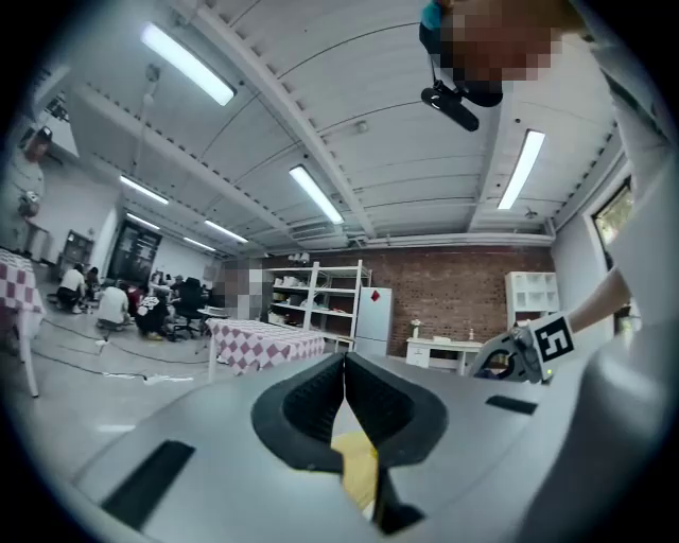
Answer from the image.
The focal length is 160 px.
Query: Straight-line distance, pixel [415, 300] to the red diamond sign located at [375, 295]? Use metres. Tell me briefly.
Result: The estimated distance from the red diamond sign located at [375, 295] to pixel [415, 300] is 0.89 metres.
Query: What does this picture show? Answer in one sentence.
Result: It is a fisheye view over a gripper's black jaws, looking into a large room with tables, shelves, a brick wall and several people.
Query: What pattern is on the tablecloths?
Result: A checkered diamond pattern
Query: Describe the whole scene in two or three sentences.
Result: A wide-angle camera looks past a grey gripper with black jaws into a large room with a pale ceiling and long bright lights. Tables with checkered cloths, white shelves and a fridge-like cabinet stand in the room, with a brick wall at the back. A group of people is gathered low to the floor on the left, and an arm reaches in from the right beside a device with a black-and-white marker.
